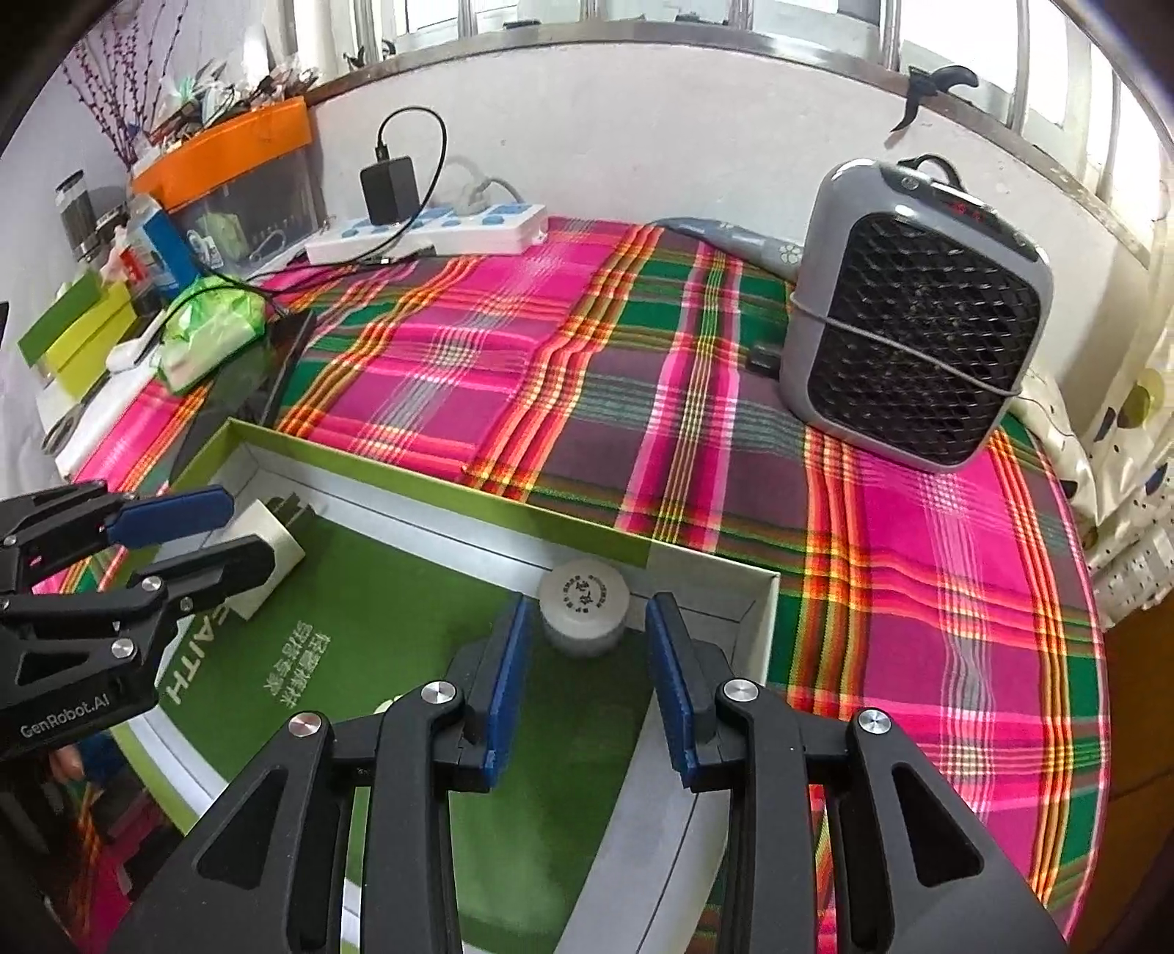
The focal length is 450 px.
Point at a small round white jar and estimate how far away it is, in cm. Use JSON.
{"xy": [585, 604], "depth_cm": 12.8}
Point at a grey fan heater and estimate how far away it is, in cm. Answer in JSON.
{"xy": [914, 316], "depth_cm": 13.0}
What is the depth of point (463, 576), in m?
0.154
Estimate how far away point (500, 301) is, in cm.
28.0
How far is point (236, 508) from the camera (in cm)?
17.5
